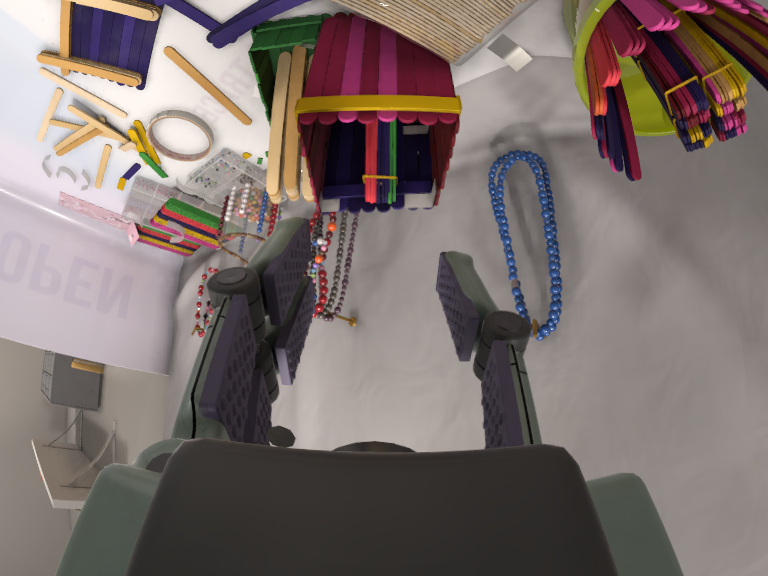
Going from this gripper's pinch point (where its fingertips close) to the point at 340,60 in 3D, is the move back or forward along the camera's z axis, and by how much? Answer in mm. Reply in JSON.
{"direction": "forward", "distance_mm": 38}

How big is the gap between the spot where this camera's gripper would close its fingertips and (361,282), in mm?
233

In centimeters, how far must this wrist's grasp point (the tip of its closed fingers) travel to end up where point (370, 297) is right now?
22.1

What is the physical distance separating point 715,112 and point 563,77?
0.146 metres

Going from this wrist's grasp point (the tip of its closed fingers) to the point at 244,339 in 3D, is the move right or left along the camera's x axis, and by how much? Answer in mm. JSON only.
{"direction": "left", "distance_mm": 29}

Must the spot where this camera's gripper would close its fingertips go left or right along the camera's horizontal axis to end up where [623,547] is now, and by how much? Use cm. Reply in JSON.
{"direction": "right", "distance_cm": 3.4}

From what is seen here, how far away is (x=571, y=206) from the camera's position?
268mm

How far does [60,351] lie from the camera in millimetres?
378

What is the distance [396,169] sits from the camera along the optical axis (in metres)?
0.241

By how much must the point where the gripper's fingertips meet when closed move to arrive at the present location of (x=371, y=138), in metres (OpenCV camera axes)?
(-0.005, -0.101, 0.089)

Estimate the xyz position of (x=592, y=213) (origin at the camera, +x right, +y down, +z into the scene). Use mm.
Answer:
(174, -62, 255)

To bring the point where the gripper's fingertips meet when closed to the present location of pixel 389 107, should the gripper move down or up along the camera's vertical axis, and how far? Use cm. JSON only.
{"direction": "up", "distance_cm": 8.7}

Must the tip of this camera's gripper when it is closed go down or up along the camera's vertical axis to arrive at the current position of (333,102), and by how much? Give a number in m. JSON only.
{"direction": "up", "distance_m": 0.091}

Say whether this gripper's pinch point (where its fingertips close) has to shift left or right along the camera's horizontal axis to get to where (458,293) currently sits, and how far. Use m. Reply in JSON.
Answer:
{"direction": "right", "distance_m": 0.028}

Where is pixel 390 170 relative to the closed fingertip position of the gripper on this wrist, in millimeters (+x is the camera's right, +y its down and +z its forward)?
(8, -77, 89)

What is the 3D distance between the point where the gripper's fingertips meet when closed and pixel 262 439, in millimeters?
69

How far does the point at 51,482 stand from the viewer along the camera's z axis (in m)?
0.495

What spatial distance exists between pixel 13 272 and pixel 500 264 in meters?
0.657

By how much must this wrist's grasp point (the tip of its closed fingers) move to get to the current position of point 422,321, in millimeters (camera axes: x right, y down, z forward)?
(38, 30, 184)

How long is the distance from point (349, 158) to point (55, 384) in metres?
1.064
